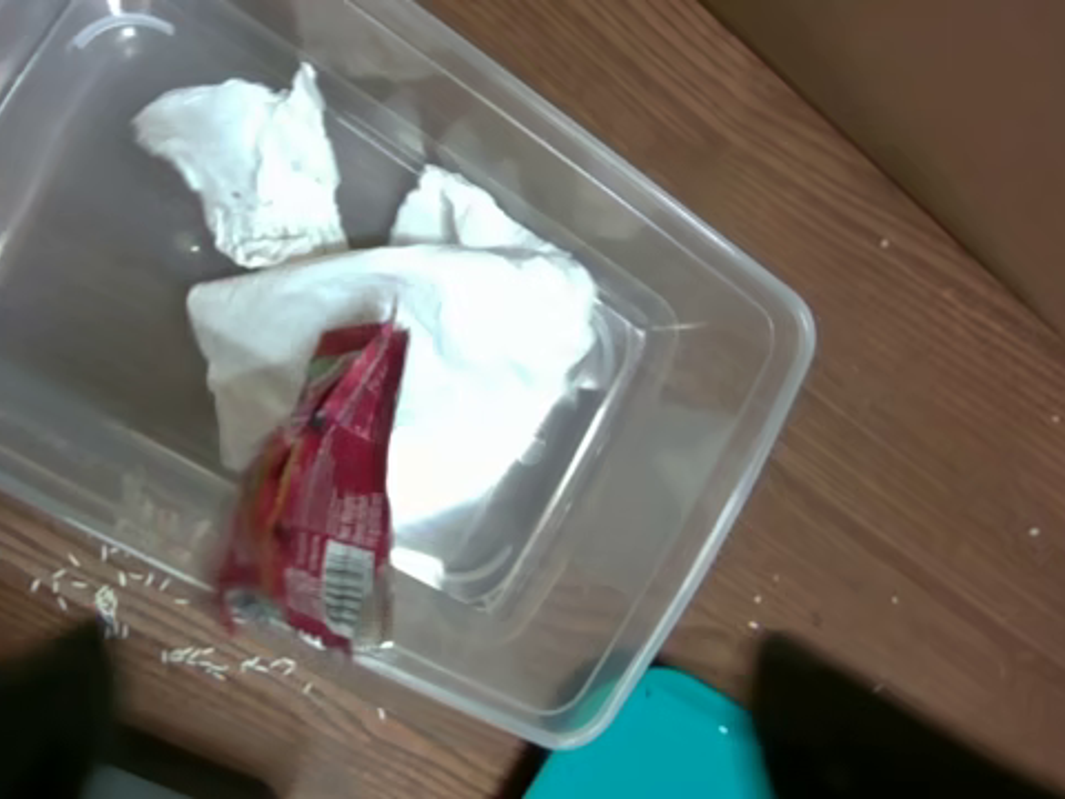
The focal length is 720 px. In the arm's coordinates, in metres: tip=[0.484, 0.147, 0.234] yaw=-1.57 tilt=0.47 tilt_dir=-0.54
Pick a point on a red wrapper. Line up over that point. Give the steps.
Red wrapper: pixel (302, 580)
Where the gripper would land: (339, 513)
Offset right in the image ~ -0.009 m
Offset up in the image ~ -0.016 m
Image right, in the arm's axes = (cos(yaw), sin(yaw)) = (cos(-1.57), sin(-1.57)) = (0.001, -1.000)
Image up, in the arm's axes = (-sin(yaw), cos(yaw)) = (1.000, 0.001)
Move = offset right * image right + offset up * image up = -0.009 * (0.001, -1.000) + (-0.016) * (1.000, 0.001) = (-0.016, 0.009) m
New position = tip + move = (0.484, 0.147) + (-0.016, 0.009) = (0.468, 0.156) m
Length of the move = sqrt((-0.016)**2 + 0.009**2) = 0.018 m
Lined up already (within 0.02 m)? 0.018 < 0.02, so yes
